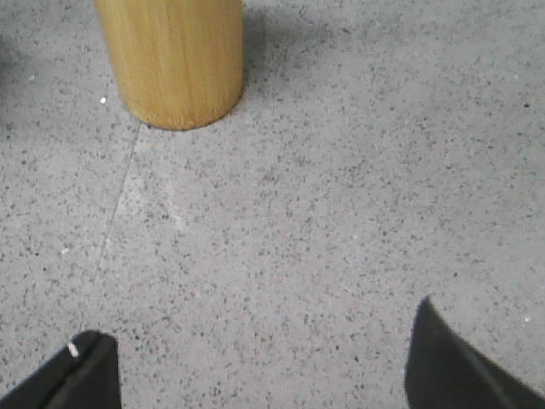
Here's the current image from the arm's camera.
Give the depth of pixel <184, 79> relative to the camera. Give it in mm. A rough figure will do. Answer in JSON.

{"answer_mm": 312}

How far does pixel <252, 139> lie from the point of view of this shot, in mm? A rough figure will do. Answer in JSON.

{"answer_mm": 345}

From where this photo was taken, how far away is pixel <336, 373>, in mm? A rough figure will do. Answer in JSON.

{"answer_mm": 269}

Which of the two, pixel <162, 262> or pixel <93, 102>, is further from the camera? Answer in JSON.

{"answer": "pixel <93, 102>"}

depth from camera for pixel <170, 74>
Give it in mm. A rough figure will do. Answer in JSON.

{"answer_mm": 308}

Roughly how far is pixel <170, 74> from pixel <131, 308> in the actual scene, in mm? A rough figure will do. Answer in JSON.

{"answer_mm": 127}

